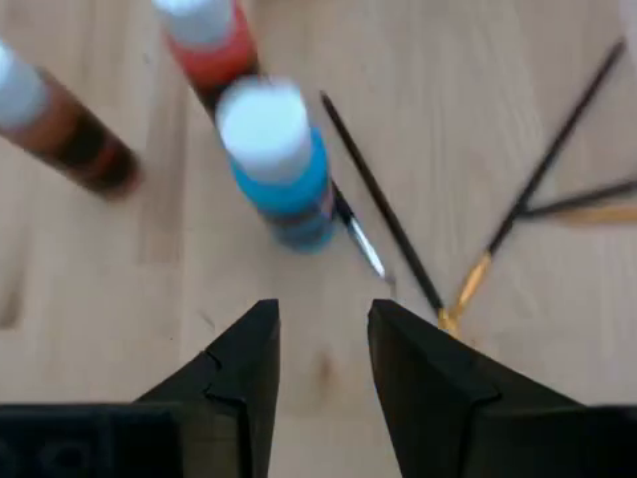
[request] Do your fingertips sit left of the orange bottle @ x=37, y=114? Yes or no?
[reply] No.
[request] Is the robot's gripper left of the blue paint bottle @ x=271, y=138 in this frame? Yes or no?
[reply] No.
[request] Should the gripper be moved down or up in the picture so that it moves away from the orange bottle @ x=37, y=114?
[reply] Down.
